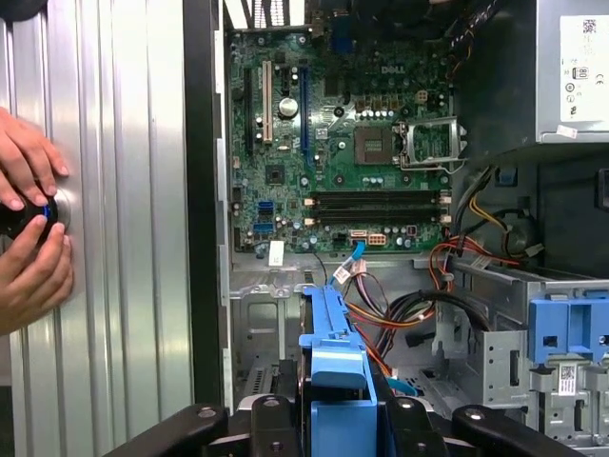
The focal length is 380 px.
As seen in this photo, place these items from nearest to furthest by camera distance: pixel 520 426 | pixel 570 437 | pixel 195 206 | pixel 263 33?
pixel 520 426, pixel 195 206, pixel 570 437, pixel 263 33

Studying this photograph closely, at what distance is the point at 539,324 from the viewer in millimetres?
273

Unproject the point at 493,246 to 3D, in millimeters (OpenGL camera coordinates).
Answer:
(217, -14, -431)

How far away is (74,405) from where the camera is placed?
0.440 meters

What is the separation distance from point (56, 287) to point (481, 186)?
18.65 inches

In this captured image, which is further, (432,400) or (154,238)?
(154,238)

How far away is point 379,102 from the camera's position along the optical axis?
0.408 meters

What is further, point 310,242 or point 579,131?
point 310,242

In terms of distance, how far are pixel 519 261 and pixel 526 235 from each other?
6.2cm

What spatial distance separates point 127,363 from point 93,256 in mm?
132

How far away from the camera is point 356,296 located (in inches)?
16.92

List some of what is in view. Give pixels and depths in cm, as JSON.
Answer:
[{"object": "ribbed table", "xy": [124, 190], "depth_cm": 43.2}]

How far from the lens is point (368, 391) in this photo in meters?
0.119

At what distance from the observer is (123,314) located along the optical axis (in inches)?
17.27

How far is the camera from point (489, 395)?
0.284 meters

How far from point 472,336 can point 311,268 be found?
0.187m

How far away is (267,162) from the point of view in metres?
0.415

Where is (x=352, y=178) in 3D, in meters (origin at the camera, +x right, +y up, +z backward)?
(0.053, 0.061, -0.417)
